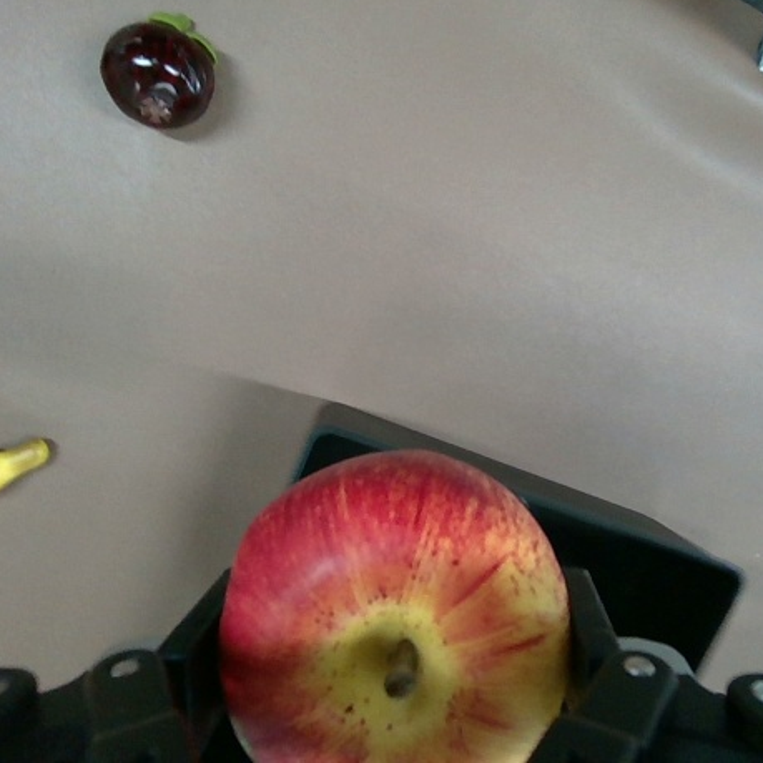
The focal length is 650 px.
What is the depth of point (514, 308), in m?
0.484
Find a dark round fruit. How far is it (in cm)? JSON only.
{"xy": [157, 72], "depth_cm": 36.5}
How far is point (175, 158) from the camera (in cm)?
42.2
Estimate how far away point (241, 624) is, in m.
0.120
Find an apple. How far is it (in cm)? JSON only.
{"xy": [396, 612], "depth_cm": 11.5}
